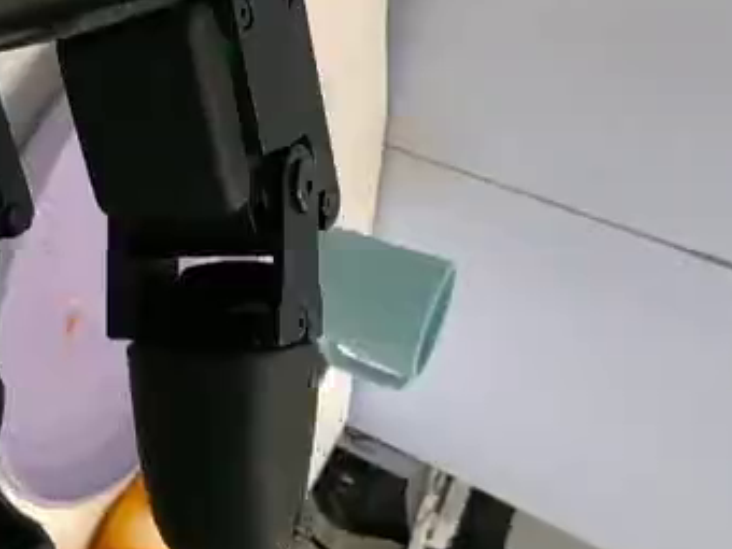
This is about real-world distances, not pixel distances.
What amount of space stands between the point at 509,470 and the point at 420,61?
442 mm

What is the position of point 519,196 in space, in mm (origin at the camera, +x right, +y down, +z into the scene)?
(110, -58, 636)

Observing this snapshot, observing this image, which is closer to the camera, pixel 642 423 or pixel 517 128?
pixel 517 128

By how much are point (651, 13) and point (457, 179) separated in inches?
7.68

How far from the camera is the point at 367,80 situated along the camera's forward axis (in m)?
0.572

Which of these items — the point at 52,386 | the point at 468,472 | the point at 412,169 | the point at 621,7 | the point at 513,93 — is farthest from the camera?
the point at 468,472

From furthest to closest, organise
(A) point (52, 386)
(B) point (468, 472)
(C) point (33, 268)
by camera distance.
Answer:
(B) point (468, 472), (A) point (52, 386), (C) point (33, 268)

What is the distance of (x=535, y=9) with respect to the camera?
21.02 inches

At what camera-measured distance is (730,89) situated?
20.28 inches

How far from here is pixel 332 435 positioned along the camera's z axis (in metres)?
0.878

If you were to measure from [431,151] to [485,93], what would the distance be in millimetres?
73

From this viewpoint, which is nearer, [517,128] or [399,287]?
[399,287]

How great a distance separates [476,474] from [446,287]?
0.394 m

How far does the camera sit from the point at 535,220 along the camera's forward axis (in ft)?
2.115

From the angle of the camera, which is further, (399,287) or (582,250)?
(582,250)

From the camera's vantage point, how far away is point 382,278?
1.750 ft

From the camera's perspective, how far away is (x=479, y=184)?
645mm

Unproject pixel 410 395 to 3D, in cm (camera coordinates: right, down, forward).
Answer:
(4.0, 11.7, 86.4)

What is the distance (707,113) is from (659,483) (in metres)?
0.367

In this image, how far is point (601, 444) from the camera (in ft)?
2.545

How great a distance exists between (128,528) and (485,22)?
375mm

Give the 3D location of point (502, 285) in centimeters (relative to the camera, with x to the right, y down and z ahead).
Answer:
(10.7, 0.7, 70.5)

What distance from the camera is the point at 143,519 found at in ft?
1.356
